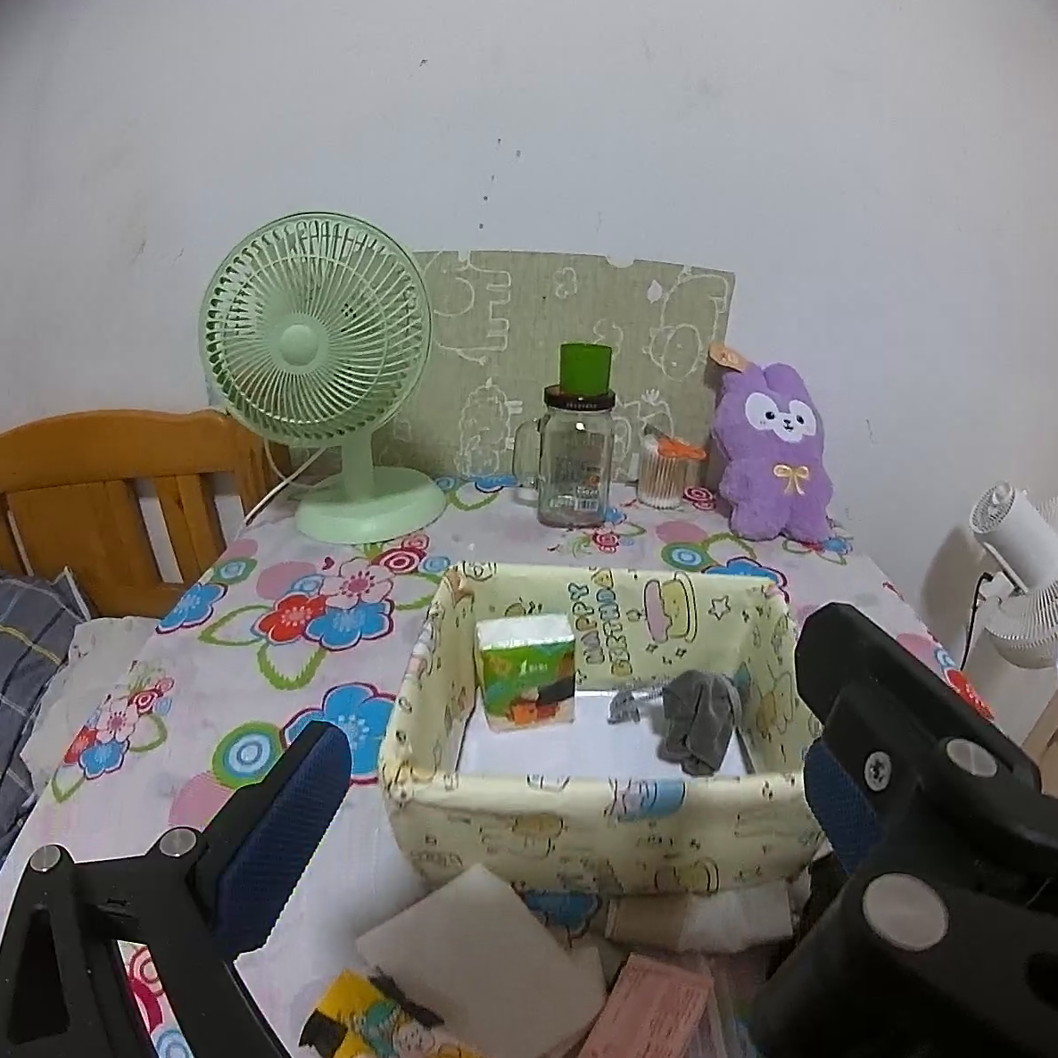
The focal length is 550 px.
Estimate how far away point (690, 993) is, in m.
0.170
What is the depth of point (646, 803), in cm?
18.6
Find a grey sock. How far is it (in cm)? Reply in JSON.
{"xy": [699, 719], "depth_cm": 28.5}
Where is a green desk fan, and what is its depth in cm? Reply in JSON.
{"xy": [316, 367], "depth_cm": 39.1}
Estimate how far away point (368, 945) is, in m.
0.181
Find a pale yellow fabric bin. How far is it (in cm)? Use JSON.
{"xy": [570, 817], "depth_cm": 18.7}
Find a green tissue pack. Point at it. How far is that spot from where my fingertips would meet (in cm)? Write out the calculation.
Where the fingertips would meet: at (574, 713), depth ≈ 13.1 cm
Green tissue pack: at (527, 672), depth ≈ 29.4 cm
Ahead = object depth − fingertip depth = 29.4 − 13.1 = 16.3 cm
Right of the fingertips ≈ -2.6 cm
Down from the fingertips ≈ 2.1 cm
Straight-line distance = √(ahead² + right² + down²) = √(16.3² + (-2.6)² + 2.1²) = 16.6 cm
